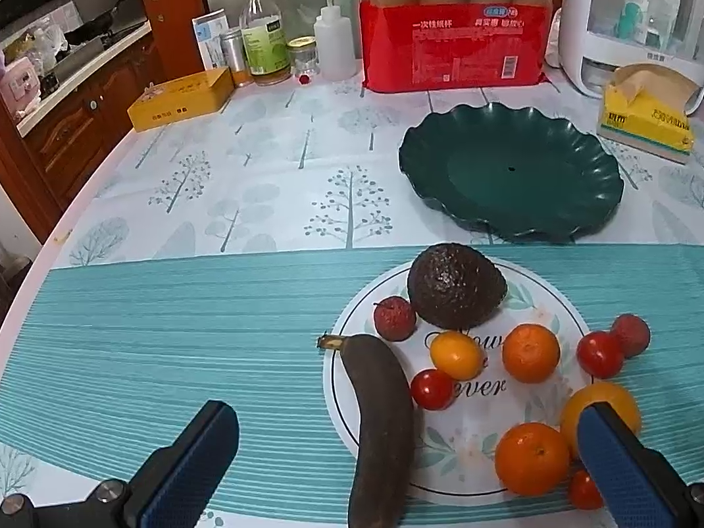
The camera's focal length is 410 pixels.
If the left arm grips the small red fruit at (392, 315) across its width and the right arm grips the avocado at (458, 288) the same way, which arm's gripper is open narrower, left arm or right arm? Answer: left arm
When grasped by the same hand, would the small red fruit at (392, 315) stick out less far from the fingers than the avocado? Answer: yes
Suppose a fan blew on the avocado from the side that faces away from the centre of the picture. Which way would it get pushed, left or right? Answer: left
To push the avocado aside, should the gripper travel along the left or right part of the frame? Answer: right
